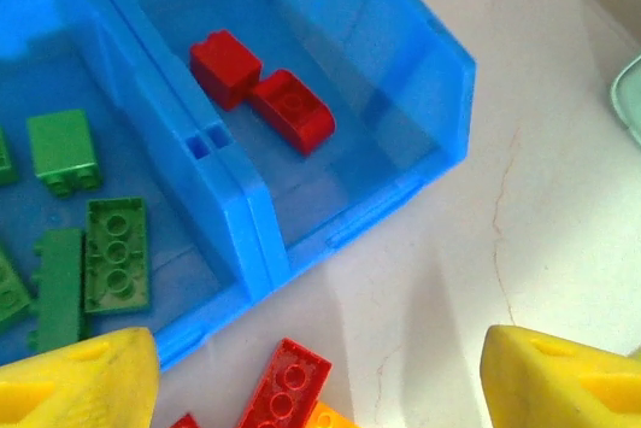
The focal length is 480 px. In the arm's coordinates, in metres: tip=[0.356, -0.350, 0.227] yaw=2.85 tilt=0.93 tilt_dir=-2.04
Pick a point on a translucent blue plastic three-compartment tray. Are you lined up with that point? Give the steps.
Translucent blue plastic three-compartment tray: pixel (407, 68)
Going straight down, the gripper lands at: (237, 390)
Offset right in the image ≈ 0.087 m
Offset up in the image ≈ 0.181 m
Image right, in the arm's axes = (cos(yaw), sin(yaw)) = (cos(2.85), sin(2.85)) = (-0.958, 0.287)
Image up, in the arm's axes = (-sin(yaw), cos(yaw)) = (-0.287, -0.958)
Move = offset right × image right + offset up × image up = 0.087 × (-0.958, 0.287) + 0.181 × (-0.287, -0.958) = (-0.135, -0.148) m
Goal = tip + move = (0.356, -0.350) + (-0.135, -0.148) = (0.221, -0.498) m
Length of the move = √((-0.135)² + (-0.148)²) = 0.200 m
Lined up (within 0.02 m)? 0.200 ≥ 0.02, so no
